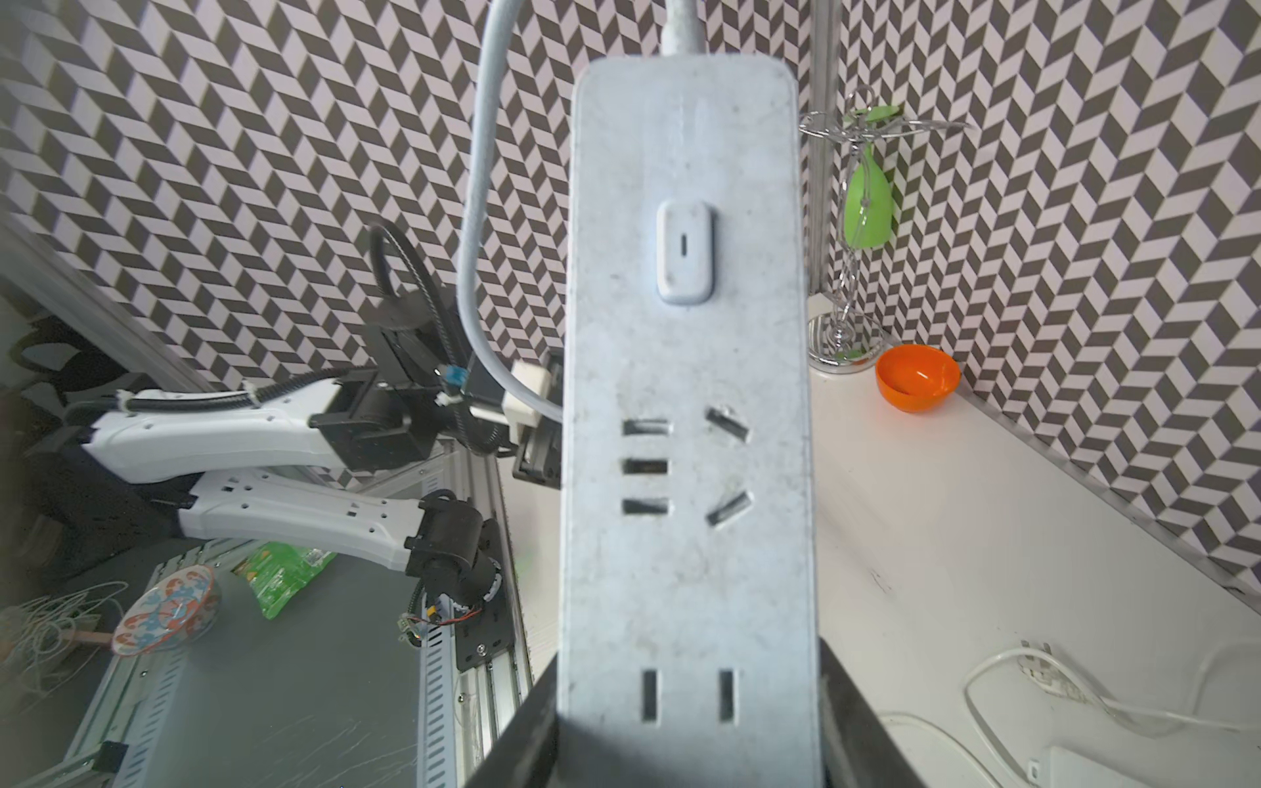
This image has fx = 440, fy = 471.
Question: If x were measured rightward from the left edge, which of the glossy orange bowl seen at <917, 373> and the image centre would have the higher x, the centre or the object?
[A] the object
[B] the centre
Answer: [A] the object

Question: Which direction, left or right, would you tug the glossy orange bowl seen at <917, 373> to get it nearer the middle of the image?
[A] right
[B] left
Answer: [B] left

